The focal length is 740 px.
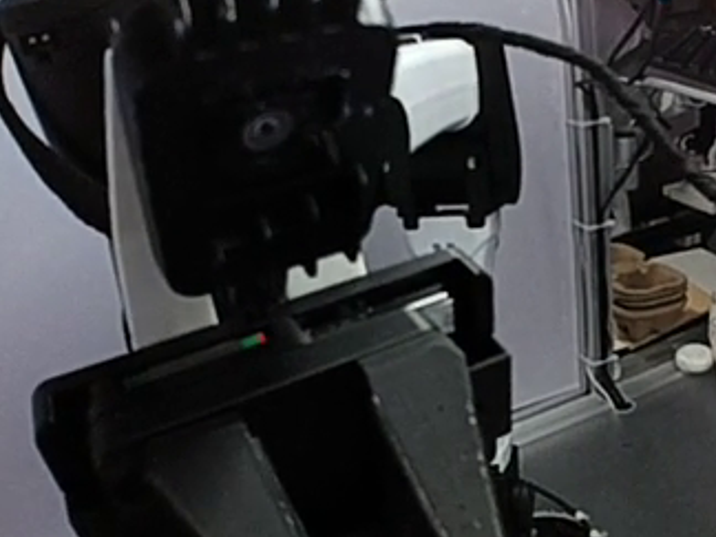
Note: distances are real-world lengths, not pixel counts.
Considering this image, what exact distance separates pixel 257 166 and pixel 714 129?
1337 millimetres

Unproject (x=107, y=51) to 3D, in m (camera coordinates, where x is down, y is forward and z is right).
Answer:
(-0.050, 0.168, -0.062)

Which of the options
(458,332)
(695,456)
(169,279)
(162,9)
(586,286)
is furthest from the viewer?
(586,286)

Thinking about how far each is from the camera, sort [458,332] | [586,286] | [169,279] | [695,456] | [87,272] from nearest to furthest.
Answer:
[169,279] < [458,332] < [87,272] < [695,456] < [586,286]

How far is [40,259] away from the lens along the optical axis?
24.73 inches

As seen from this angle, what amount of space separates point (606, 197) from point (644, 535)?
356 millimetres

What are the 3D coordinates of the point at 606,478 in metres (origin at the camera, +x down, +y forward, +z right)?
(0.218, 0.708, 0.246)

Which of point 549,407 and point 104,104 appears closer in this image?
point 104,104

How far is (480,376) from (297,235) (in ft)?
0.242

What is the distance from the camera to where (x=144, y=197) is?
0.097 meters

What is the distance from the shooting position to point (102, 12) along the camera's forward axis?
0.164 m

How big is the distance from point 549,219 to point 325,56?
0.716 metres

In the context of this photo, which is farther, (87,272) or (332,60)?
(87,272)

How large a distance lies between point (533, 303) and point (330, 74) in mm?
738

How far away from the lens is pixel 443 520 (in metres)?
0.115

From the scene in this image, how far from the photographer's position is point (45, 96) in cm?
17.9

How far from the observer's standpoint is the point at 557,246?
78.3cm

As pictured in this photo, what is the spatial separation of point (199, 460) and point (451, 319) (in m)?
0.065

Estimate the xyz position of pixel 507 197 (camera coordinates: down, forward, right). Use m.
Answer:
(-0.048, 0.492, 0.100)

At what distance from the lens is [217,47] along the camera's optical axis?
0.080 meters

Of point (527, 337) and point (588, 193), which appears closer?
point (588, 193)

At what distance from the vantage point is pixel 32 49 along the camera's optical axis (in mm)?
171

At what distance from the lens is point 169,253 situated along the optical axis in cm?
10.2
